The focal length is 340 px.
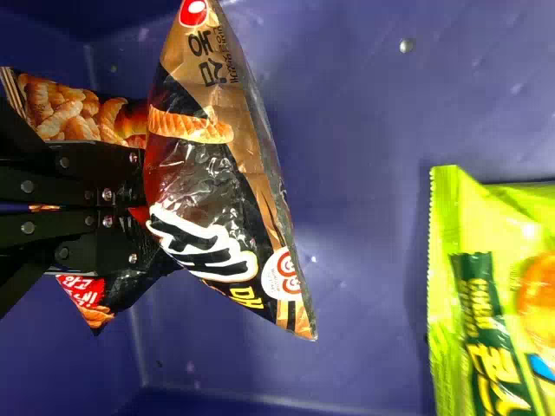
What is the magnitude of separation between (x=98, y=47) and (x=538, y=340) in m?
0.330

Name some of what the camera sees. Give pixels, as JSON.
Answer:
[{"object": "dark snack bag", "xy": [212, 165]}]

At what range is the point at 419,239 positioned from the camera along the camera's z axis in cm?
20.1

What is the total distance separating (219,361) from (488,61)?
0.867ft

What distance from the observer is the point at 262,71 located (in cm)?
21.8

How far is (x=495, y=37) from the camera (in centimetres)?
17.5

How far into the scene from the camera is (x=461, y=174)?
178mm

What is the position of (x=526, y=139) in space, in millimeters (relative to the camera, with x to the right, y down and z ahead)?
(128, -35, 176)

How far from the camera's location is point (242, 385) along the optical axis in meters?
0.257

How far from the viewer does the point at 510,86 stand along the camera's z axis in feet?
0.576

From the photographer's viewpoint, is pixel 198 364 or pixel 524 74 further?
pixel 198 364

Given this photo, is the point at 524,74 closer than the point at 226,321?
Yes

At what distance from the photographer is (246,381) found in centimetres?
25.5

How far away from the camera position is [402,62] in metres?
0.191

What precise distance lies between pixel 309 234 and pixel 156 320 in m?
0.151

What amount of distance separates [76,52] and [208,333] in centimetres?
23.2

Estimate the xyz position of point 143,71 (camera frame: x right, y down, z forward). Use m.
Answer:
(-0.099, -0.097, 0.243)

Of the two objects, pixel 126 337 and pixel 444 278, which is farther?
pixel 126 337
